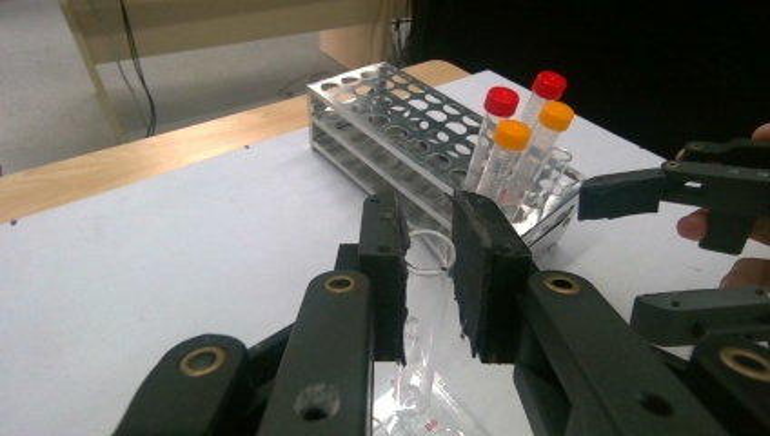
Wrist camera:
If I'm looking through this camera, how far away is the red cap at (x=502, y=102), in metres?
It's roughly 0.249 m from the lens.
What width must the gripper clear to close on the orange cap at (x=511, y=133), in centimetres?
It measures about 1.8 cm.
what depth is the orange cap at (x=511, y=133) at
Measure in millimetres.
The camera is 236 mm from the orange cap at (x=511, y=133).
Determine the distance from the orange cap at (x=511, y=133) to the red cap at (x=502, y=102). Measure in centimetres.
That's roughly 2.6 cm.
